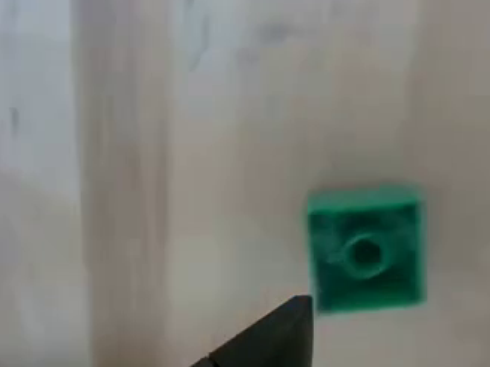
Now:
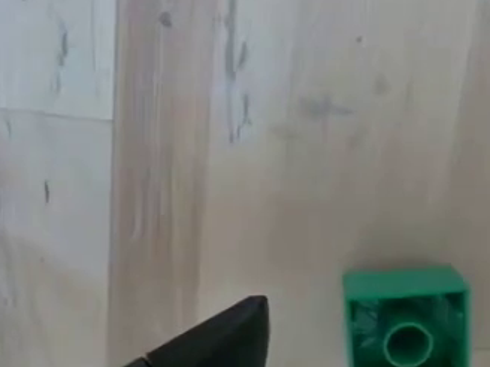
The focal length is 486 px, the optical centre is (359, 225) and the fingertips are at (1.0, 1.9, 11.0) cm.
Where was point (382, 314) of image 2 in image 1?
[343, 229]
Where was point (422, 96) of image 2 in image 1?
[376, 20]
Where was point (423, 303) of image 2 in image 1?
[380, 217]
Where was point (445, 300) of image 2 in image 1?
[399, 214]
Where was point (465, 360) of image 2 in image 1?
[418, 269]
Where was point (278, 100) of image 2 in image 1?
[237, 23]
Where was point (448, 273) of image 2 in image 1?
[401, 189]
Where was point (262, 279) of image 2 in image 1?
[233, 202]
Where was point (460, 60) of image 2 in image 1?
out of view
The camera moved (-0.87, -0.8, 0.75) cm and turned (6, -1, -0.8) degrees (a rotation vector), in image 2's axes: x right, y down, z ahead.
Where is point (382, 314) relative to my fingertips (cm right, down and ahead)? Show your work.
In image 1: (343, 229)
Lens distortion: small
Corrected for the turn = (343, 229) rotated by (-6, 1, 0.8) degrees = (351, 280)
Shift in y = 280 - 314 = -34 px
Pixels from centre = 280 - 225 = 55 px
Depth = (focal length · move down - pixels from centre · move ahead) / shift = (486 · (-0.8) - 55 · 0.75) / (-34) = (-388.8 - 41.25) / (-34) = -430.05 / (-34) = 12.6 cm
Right of the camera = (x - centre x) · depth / focal length = (382 - 359) · 12.6 / 486 = 0.6 cm
Down from the camera = (y - centre y) · depth / focal length = (314 - 225) · 12.6 / 486 = 2.3 cm
From the fingertips = (right, down, depth) - fingertips = (0.6, 2.3, 12.6) - (1.0, 1.9, 11.0) = (-0.4, 0.4, 1.6) cm
Between the fingers? maybe
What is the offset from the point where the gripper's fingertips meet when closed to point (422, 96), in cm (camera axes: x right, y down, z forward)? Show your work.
In image 1: (376, 20)
Lens distortion: small
Corrected for the turn = (376, 20) rotated by (-6, 1, 0.8) degrees = (386, 78)
Shift in x = 386 - 422 = -36 px
Pixels from centre = 386 - 359 = 27 px
Depth = (focal length · move right - pixels from centre · move ahead) / shift = (486 · (-0.87) - 27 · 0.75) / (-36) = (-422.82 - 20.25) / (-36) = -443.07 / (-36) = 12.3 cm
Right of the camera = (x - centre x) · depth / focal length = (422 - 359) · 12.3 / 486 = 1.6 cm
Down from the camera = (y - centre y) · depth / focal length = (96 - 225) · 12.3 / 486 = -3.3 cm
From the fingertips = (right, down, depth) - fingertips = (1.6, -3.3, 12.3) - (1.0, 1.9, 11.0) = (0.6, -5.2, 1.3) cm
Between the fingers? no
